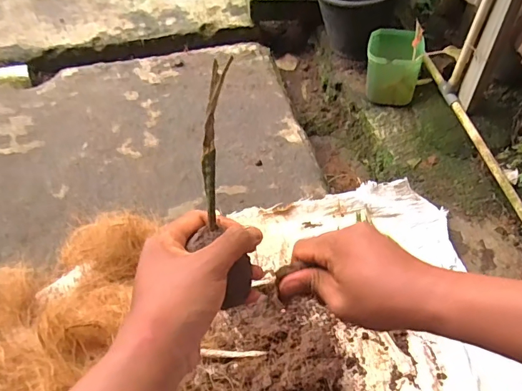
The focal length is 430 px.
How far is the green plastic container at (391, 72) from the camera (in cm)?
127.8
